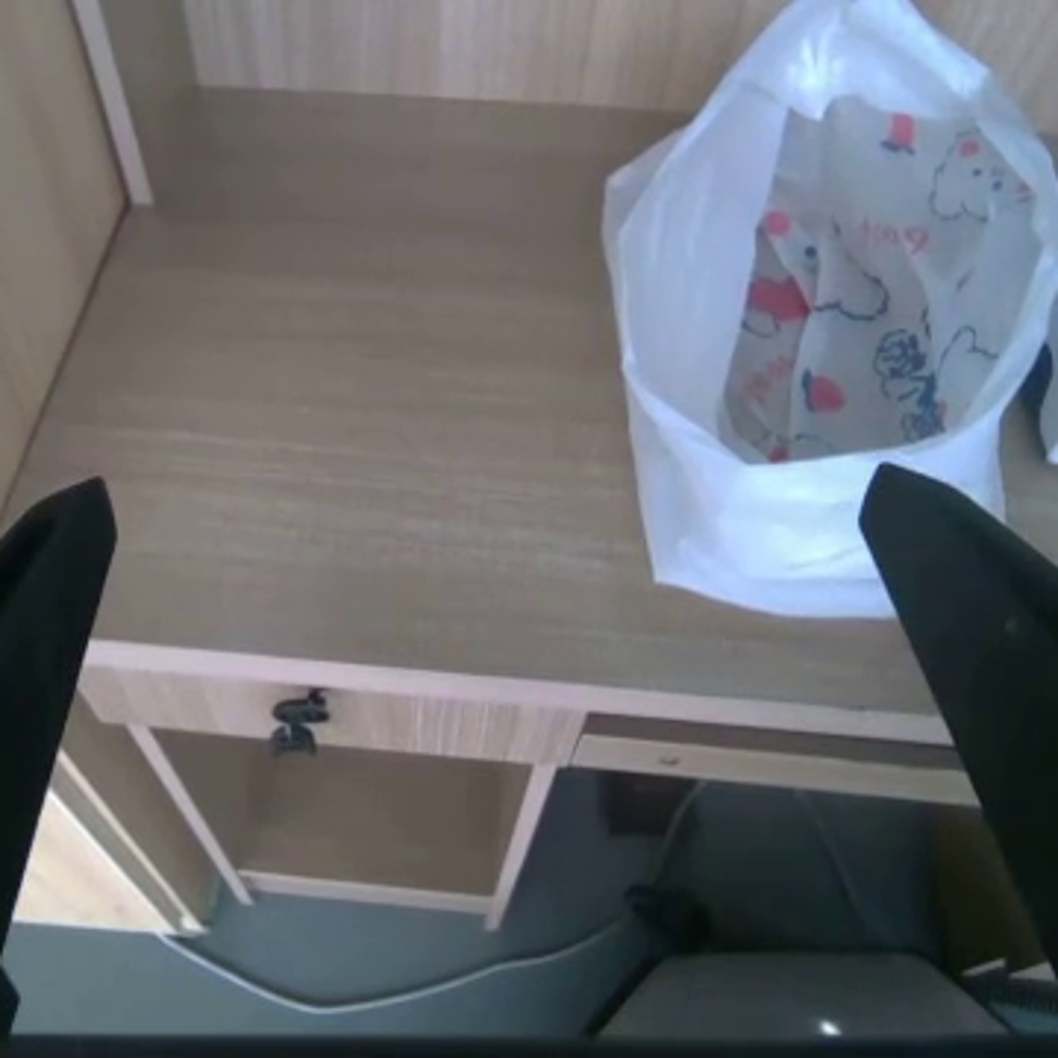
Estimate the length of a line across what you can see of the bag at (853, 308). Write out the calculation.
Real span ≈ 19.7 cm
Endpoints: (615, 308), (1047, 308)
Span in the image = 1047 - 615 = 432 px
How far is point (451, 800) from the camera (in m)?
1.02
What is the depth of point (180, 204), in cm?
65.6
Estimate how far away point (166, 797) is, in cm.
83.6
